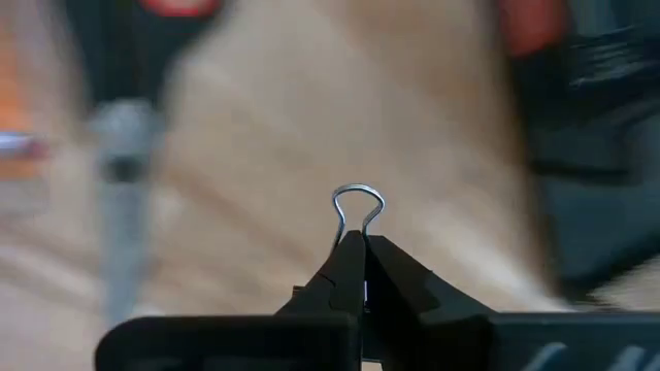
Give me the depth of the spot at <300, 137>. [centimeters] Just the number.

13.1

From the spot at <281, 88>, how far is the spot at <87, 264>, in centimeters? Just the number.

9.9

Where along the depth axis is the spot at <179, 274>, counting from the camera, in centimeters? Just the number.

13.3

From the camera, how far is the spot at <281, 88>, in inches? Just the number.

4.9

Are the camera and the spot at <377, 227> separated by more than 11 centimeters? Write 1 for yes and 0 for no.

1

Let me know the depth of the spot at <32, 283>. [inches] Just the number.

4.8

